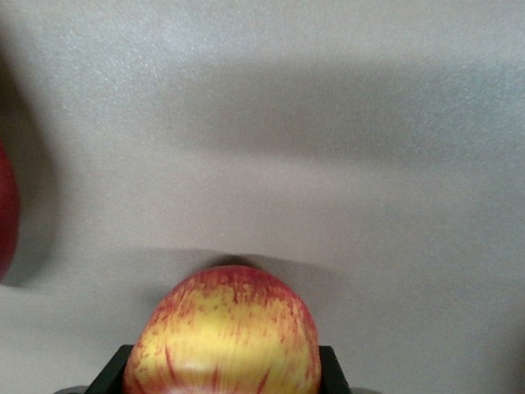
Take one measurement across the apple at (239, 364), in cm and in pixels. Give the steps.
Real size ≈ 6.3 cm
Edge pixels: (126, 364), (319, 364)
Size in the image = 319 - 126 = 193 px
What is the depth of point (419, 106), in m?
0.14
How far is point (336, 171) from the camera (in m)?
0.15
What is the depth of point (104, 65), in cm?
14.4
